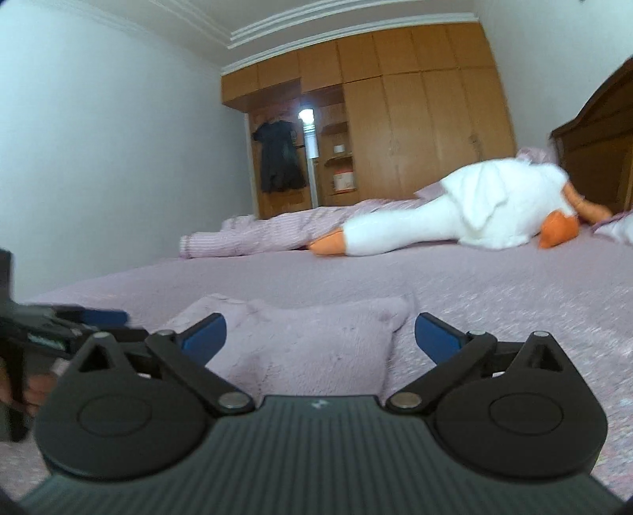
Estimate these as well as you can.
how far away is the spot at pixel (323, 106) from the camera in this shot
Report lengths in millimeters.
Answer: ~3382 mm
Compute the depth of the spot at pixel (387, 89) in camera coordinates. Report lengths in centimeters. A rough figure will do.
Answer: ~262 cm
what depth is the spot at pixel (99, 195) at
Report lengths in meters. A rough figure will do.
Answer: ~1.79 m
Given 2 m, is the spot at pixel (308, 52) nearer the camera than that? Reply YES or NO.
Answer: NO
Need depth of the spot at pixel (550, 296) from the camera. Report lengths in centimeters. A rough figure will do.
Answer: ~30 cm
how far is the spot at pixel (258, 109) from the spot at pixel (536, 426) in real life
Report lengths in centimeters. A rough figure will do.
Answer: ~418 cm
